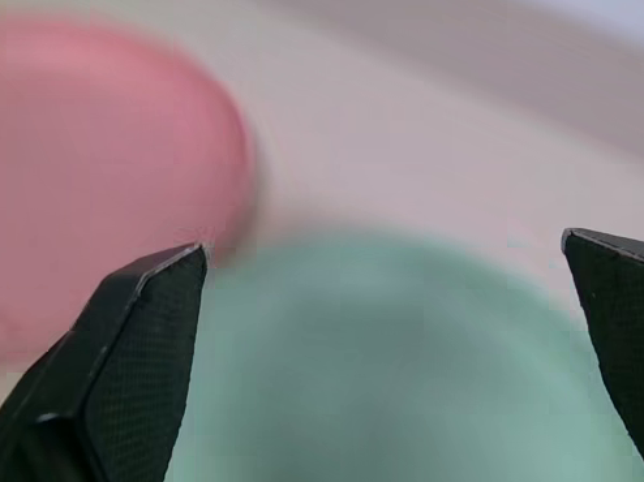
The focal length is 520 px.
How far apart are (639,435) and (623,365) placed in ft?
0.034

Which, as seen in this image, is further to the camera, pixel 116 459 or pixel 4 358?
pixel 4 358

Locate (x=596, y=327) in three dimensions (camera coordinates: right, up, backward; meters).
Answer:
(0.048, -0.015, -0.090)

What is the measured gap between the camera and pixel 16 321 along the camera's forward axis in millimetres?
188

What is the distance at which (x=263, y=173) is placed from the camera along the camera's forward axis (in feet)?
0.859

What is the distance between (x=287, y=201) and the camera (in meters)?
0.253

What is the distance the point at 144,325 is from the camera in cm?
7.3

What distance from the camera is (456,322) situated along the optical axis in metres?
0.221

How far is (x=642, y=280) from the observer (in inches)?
2.99

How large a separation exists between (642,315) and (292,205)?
189 mm

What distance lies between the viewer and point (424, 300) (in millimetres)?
223

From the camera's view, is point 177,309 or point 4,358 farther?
point 4,358

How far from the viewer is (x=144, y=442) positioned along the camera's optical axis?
0.071 metres

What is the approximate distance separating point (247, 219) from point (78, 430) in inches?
6.85

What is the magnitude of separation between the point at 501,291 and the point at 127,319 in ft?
0.617

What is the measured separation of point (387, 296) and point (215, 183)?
94 mm

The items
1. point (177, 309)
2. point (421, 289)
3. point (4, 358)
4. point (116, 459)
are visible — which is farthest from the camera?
point (421, 289)

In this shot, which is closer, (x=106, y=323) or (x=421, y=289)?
(x=106, y=323)

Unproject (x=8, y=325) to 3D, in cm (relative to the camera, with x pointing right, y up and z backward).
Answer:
(-11.2, -3.0, -18.6)

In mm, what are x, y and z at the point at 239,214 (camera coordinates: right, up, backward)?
(-36, 12, -227)

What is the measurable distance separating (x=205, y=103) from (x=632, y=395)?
232mm

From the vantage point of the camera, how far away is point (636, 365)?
0.078m

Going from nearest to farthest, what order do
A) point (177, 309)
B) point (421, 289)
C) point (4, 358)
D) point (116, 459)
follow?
1. point (116, 459)
2. point (177, 309)
3. point (4, 358)
4. point (421, 289)
